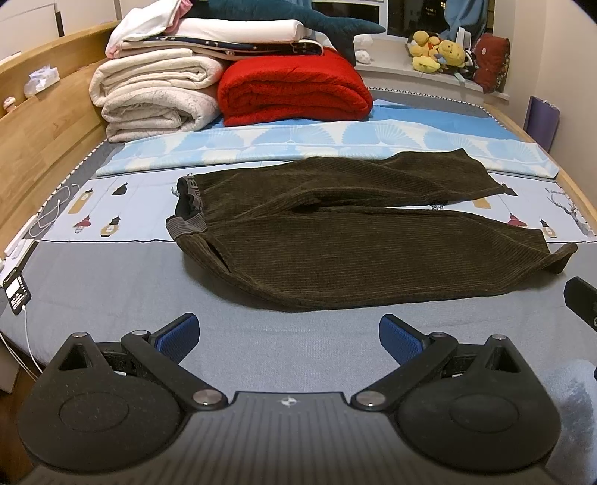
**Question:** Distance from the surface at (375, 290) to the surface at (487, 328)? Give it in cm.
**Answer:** 23.1 cm.

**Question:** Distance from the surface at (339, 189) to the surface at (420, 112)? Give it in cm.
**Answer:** 82.2 cm.

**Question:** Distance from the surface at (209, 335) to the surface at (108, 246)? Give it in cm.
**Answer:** 38.5 cm.

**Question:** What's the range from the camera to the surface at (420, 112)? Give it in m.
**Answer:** 1.065 m.

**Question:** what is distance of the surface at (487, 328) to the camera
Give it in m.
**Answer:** 0.394 m.

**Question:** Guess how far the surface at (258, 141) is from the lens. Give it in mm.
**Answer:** 885 mm.

